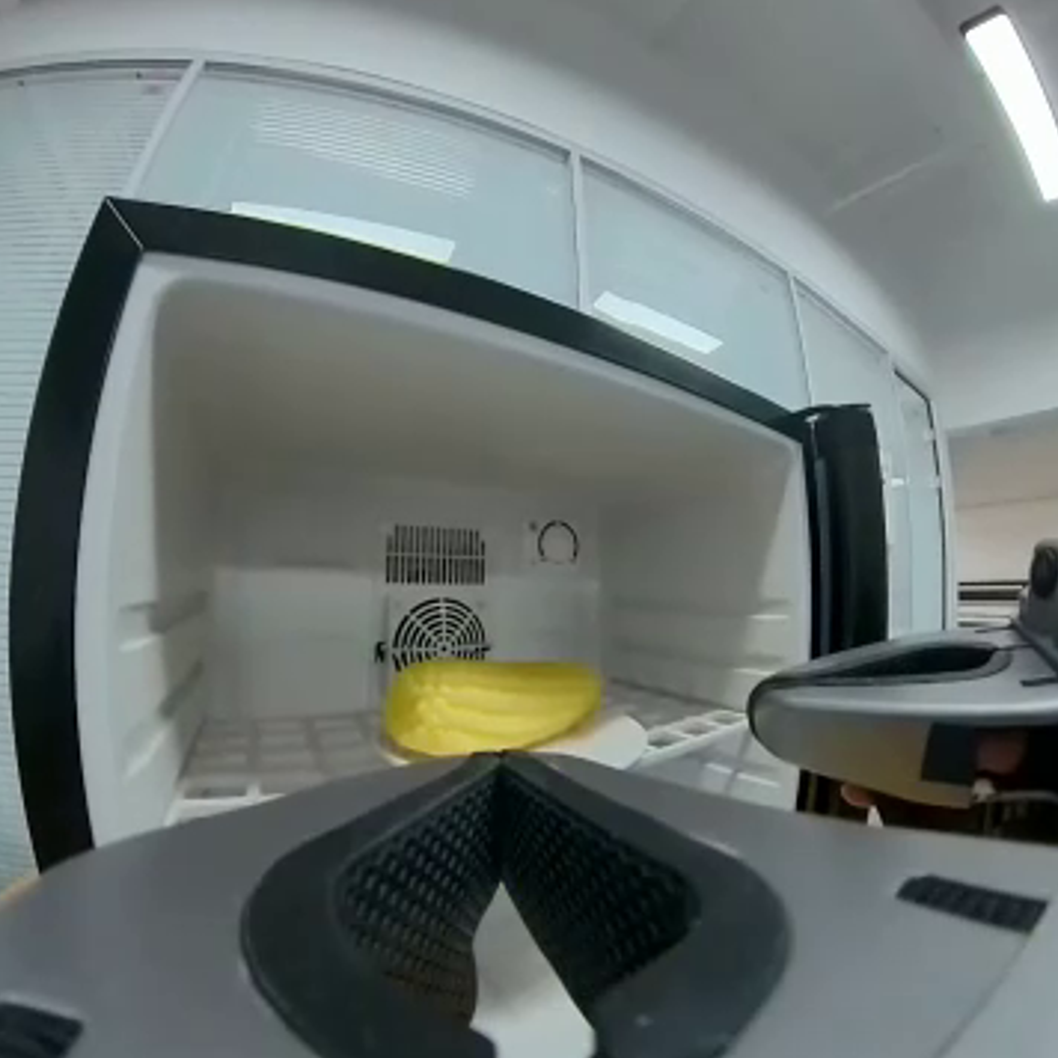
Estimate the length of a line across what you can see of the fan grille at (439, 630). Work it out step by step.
True span ≈ 7.5 cm
Edge pixels: (393, 637), (482, 624)
Apparent span = sqrt((482 - 393)^2 + (637 - 624)^2) = 90 px
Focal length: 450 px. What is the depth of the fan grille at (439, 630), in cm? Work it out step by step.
Distance from the camera = focal length * true span / apparent span = 450 * 7.5 / 90 = 37.5 cm
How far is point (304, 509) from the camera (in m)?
0.32
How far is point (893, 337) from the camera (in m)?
2.00
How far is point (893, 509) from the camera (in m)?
1.77
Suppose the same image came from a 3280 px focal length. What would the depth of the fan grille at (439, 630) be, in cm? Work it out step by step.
Distance from the camera = focal length * true span / apparent span = 3280 * 7.5 / 90 = 273.3 cm
